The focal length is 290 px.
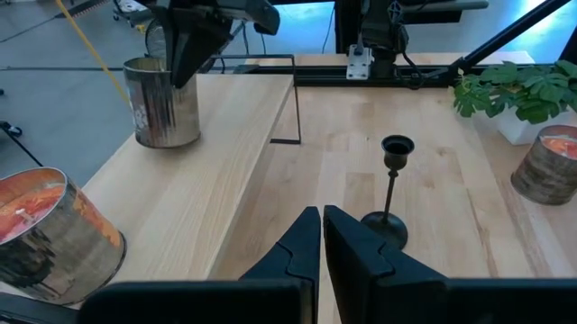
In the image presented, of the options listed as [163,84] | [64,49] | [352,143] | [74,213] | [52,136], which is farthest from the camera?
[64,49]

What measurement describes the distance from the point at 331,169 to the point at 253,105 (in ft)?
0.604

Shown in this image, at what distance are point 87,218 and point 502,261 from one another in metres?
0.463

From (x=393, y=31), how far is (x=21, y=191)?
64.3cm

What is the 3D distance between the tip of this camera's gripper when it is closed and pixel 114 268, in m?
0.229

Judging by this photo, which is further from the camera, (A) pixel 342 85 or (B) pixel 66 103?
(B) pixel 66 103

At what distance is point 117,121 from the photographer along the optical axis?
233.5cm

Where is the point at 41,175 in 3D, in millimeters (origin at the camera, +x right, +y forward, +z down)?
(-199, 230, 8)

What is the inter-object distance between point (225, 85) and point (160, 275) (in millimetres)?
320

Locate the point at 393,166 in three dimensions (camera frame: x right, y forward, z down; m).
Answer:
(0.110, 0.311, 0.001)

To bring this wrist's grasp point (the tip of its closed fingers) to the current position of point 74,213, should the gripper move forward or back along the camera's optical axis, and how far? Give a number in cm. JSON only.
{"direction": "forward", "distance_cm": 10.3}

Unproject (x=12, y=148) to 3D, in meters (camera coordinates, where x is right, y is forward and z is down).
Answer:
(-2.124, 2.203, -0.123)

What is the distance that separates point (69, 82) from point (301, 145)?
336.7cm

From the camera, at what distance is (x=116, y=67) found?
9.935 feet

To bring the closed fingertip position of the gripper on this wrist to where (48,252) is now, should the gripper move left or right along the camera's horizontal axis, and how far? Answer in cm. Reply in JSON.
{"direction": "left", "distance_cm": 17.9}

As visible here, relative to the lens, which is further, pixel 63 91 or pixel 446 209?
pixel 63 91

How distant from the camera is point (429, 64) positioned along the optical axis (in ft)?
2.352

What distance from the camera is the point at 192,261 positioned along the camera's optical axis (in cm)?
25.6

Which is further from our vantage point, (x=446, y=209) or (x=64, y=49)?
(x=64, y=49)

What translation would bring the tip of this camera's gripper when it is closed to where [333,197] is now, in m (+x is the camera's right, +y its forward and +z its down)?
(0.059, 0.365, 0.034)

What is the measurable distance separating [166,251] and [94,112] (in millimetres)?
2768

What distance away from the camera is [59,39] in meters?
3.777

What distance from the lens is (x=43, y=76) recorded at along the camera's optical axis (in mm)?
3105

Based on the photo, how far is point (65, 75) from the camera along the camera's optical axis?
3.067 m

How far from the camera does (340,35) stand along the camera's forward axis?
98.1 centimetres

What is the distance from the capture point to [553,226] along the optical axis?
398 mm

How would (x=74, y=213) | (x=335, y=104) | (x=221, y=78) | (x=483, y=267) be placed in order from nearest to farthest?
1. (x=74, y=213)
2. (x=483, y=267)
3. (x=221, y=78)
4. (x=335, y=104)
